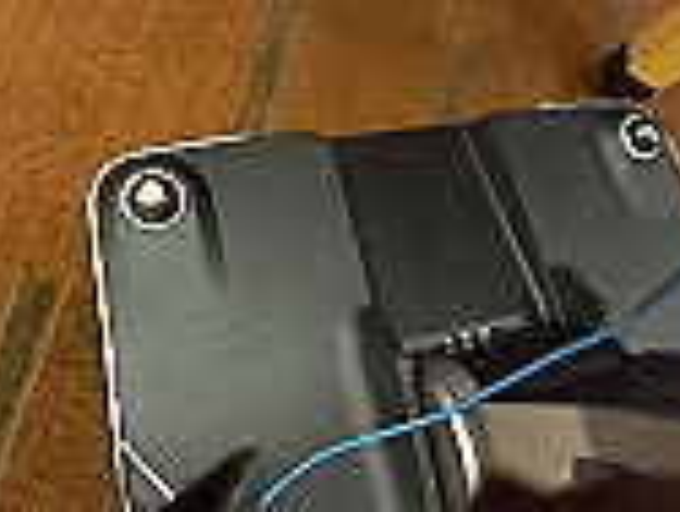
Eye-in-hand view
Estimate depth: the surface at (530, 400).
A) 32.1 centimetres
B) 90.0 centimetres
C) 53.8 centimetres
A

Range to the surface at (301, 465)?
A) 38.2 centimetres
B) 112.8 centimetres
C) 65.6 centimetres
A

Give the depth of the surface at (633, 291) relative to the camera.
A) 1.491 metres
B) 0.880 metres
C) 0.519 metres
C

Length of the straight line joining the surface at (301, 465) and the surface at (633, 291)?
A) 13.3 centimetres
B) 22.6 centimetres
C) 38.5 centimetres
C

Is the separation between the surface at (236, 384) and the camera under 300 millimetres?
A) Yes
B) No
B

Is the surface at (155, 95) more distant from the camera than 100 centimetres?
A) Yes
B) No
B

